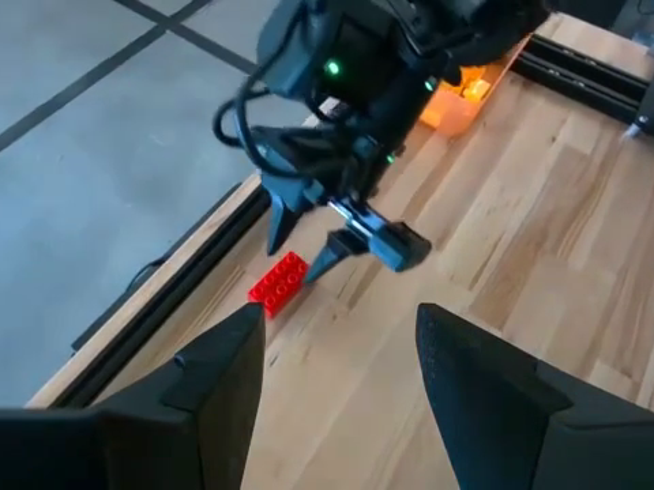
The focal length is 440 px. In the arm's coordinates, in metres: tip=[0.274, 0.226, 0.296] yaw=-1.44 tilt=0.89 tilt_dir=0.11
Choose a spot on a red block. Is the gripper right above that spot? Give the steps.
Red block: at (273, 291)
Going straight down, the gripper lands at: (311, 458)
Gap right in the picture ≈ -0.038 m
Gap up in the picture ≈ 0.143 m
Picture right, in the arm's axes = (cos(yaw), sin(yaw)) = (cos(-1.44), sin(-1.44)) = (0.130, -0.991)
Picture up, in the arm's axes = (-sin(yaw), cos(yaw)) = (0.991, 0.130)
Move = gap right × picture right + gap up × picture up = -0.038 × (0.130, -0.991) + 0.143 × (0.991, 0.130) = (0.137, 0.056) m
Goal = tip + move = (0.274, 0.226) + (0.137, 0.056) = (0.411, 0.282) m
Distance to move = √(0.137² + 0.056²) = 0.148 m
Lined up (within 0.02 m)? 0.148 ≥ 0.02, so no
